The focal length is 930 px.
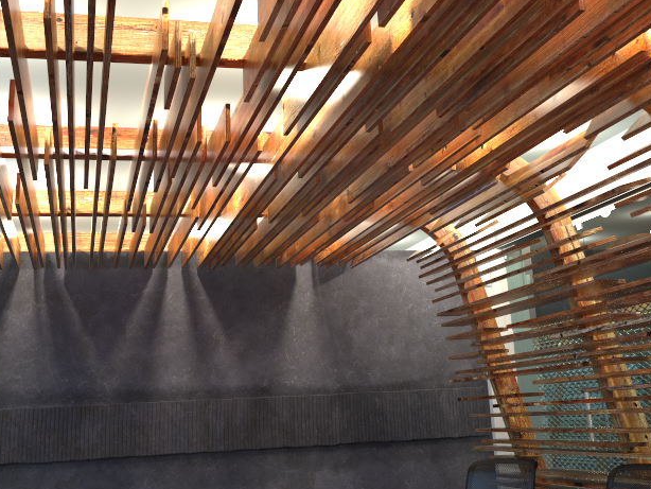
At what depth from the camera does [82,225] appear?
9831 millimetres

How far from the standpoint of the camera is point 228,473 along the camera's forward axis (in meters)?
8.67

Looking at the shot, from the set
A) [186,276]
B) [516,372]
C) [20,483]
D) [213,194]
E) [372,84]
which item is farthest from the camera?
[186,276]

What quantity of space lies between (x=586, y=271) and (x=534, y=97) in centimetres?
161

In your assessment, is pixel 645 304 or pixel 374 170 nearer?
pixel 374 170

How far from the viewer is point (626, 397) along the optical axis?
5568mm

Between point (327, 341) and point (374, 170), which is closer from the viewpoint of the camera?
point (374, 170)

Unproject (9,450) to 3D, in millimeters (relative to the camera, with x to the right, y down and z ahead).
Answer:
(-2673, 1711, 8238)

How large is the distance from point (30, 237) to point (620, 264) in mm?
4427

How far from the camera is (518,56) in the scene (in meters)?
3.78

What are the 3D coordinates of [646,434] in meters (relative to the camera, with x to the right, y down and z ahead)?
(2.03, 1.19, 6.09)

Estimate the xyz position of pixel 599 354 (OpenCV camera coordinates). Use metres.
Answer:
(1.67, 0.66, 5.79)

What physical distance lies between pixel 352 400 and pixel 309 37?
596 cm

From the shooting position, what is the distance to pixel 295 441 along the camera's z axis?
29.0 ft

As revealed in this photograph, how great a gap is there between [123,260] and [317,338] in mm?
1970

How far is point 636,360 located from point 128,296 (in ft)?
15.8

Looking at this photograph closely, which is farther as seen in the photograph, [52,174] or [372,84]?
[52,174]

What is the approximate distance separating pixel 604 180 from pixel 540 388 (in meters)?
4.19

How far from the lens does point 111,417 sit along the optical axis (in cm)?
848

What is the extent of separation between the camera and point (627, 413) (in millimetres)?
5617

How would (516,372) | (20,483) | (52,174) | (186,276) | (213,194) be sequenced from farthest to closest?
(186,276) → (20,483) → (516,372) → (213,194) → (52,174)

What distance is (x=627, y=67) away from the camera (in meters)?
3.98

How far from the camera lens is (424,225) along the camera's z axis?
7188mm
